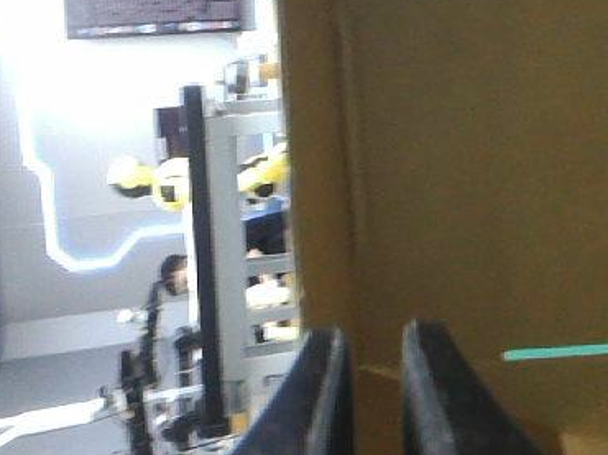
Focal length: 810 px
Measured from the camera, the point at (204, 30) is 14.0 feet away.
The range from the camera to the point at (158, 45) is 14.1 feet.
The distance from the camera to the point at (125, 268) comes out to 14.0 feet.
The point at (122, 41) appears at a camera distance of 13.9 feet.
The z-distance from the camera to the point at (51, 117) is 13.7 feet.
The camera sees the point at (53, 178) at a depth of 13.7 feet.
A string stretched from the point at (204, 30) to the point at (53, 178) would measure 3.5 feet.
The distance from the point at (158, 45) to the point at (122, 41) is 0.6 feet.
